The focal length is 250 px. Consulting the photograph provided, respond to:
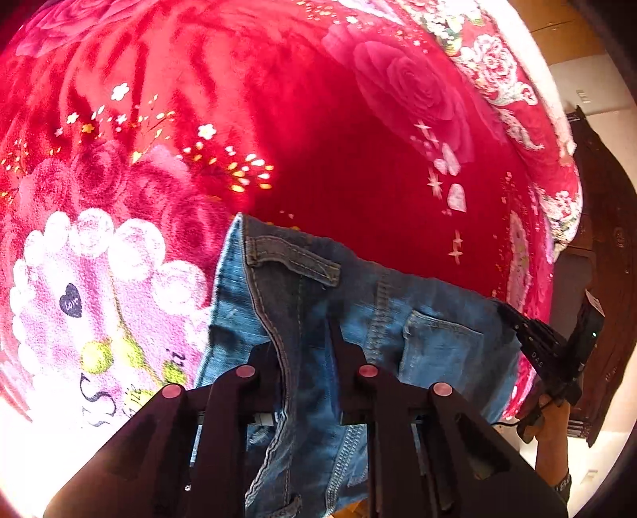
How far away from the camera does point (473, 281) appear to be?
0.25 metres

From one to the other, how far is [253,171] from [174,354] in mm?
113

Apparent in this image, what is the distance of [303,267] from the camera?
120 mm

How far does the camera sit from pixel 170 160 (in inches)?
4.53

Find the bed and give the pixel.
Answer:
(339, 140)

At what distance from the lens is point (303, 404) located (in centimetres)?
11.5

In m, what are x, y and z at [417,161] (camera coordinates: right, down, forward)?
(0.106, -0.097, 0.207)

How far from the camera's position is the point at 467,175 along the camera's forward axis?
255mm

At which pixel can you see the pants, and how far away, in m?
[358, 319], 0.132 m

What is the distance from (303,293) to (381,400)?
0.219ft

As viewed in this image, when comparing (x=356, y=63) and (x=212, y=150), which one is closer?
(x=212, y=150)

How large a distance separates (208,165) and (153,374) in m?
0.12

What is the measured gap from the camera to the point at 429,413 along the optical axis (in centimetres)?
6.3

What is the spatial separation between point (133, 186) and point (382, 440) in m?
0.15

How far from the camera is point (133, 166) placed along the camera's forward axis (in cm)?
10.4

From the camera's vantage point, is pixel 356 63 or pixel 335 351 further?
pixel 356 63

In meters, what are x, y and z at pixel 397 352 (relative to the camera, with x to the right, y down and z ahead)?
(0.056, 0.058, 0.140)

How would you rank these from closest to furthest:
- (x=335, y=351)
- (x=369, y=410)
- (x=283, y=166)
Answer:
(x=369, y=410) → (x=335, y=351) → (x=283, y=166)

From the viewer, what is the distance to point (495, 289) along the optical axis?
0.947ft
